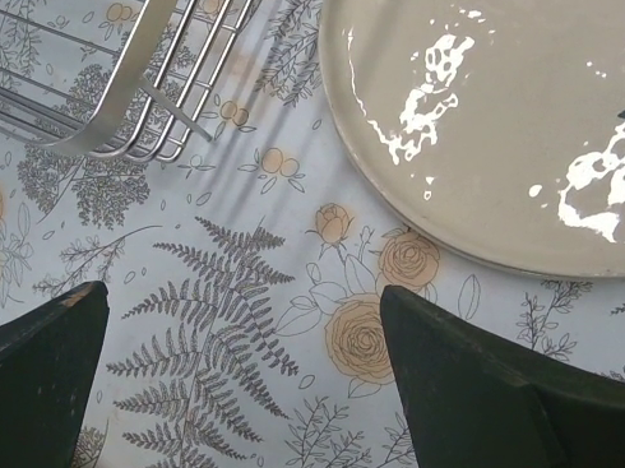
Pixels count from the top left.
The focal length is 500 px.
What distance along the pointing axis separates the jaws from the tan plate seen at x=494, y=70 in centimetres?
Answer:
10.8 cm
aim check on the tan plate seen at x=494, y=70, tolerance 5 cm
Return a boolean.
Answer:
false
